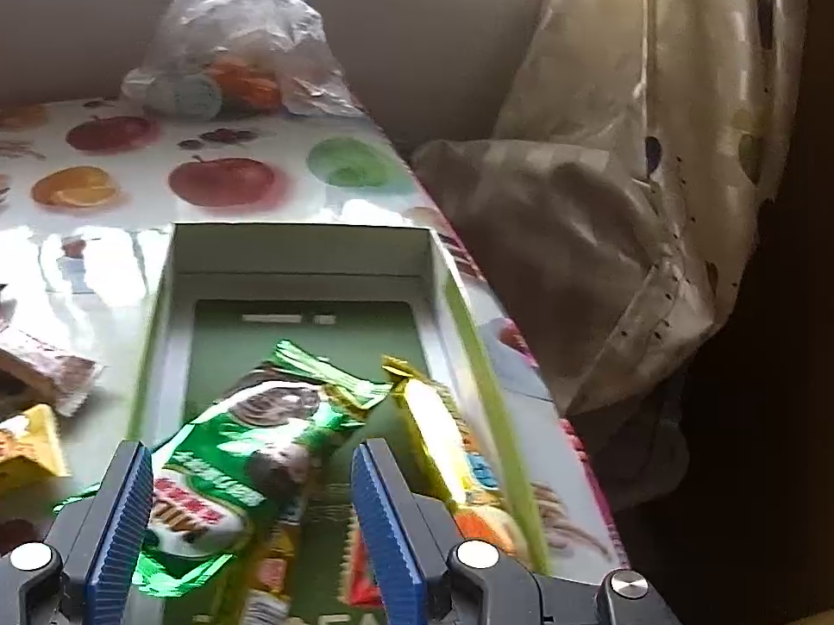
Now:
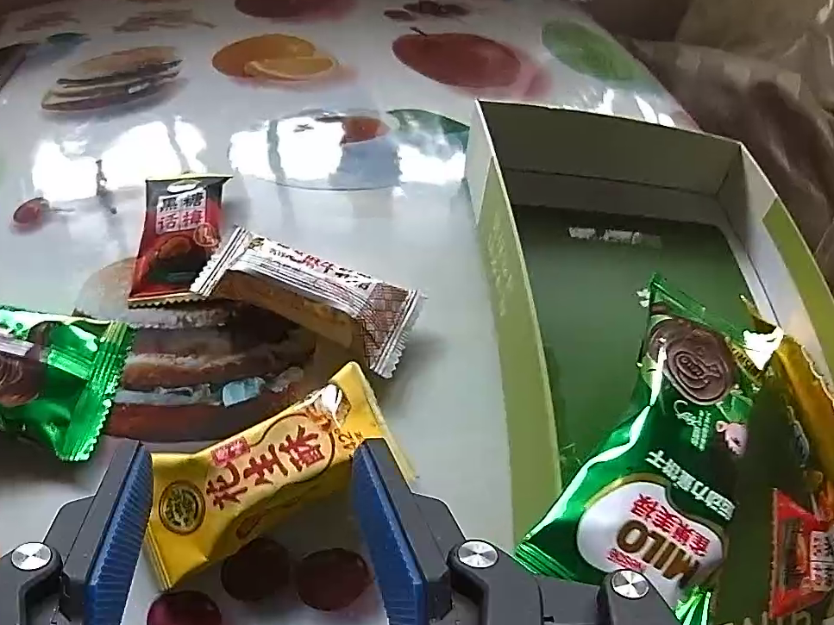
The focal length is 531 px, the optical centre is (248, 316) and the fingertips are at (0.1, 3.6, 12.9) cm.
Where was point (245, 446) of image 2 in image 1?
out of view
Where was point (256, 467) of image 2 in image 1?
out of view
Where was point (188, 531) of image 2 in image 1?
out of view
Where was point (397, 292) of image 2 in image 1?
[85, 362]
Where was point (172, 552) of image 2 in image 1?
out of view
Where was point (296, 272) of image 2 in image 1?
[20, 348]
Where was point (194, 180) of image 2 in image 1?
out of view
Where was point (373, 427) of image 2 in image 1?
[43, 443]
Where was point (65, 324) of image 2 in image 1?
out of view
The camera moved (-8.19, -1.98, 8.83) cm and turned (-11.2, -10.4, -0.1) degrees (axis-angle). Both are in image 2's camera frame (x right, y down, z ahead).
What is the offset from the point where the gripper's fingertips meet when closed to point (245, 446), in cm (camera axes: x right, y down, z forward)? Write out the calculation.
In image 1: out of view, so can't triangulate
Depth by eye ≈ 13.6 cm
Right of the camera = (x - centre x) · depth / focal length = (245 - 248) · 13.6 / 531 = -0.1 cm
Down from the camera = (y - centre y) · depth / focal length = (446 - 316) · 13.6 / 531 = 3.3 cm
Offset = (right, down, depth) - fingertips = (-0.1, 3.3, 13.6) - (0.1, 3.6, 12.9) = (-0.2, -0.3, 0.7) cm
Is that point where the fingertips would close? maybe
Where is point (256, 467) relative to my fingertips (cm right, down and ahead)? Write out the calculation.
In image 1: out of view, so can't triangulate
Depth by eye ≈ 13.3 cm
Right of the camera = (x - centre x) · depth / focal length = (256 - 248) · 13.3 / 531 = 0.2 cm
Down from the camera = (y - centre y) · depth / focal length = (467 - 316) · 13.3 / 531 = 3.8 cm
Offset = (right, down, depth) - fingertips = (0.2, 3.8, 13.3) - (0.1, 3.6, 12.9) = (0.1, 0.2, 0.4) cm
Is that point where the fingertips would close? yes
